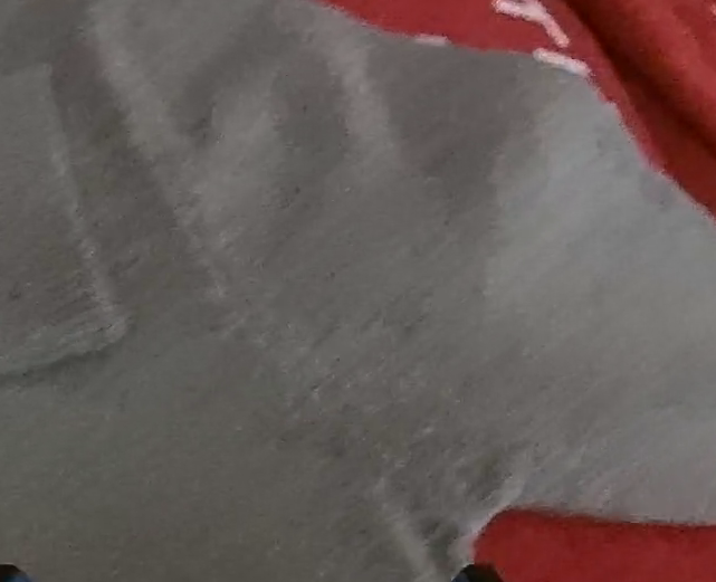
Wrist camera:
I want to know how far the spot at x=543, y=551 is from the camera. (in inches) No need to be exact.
The spot at x=543, y=551 sits about 7 inches away.

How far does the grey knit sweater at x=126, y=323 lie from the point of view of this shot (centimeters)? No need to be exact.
16 centimeters, roughly.

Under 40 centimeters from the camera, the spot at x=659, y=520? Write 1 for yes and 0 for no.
1

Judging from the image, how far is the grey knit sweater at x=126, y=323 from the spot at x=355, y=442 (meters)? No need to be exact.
Looks like 0.06 meters.

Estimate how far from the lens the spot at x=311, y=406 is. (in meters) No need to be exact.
About 0.16 meters from the camera.

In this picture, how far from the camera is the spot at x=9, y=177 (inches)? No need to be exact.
I'd estimate 6 inches.

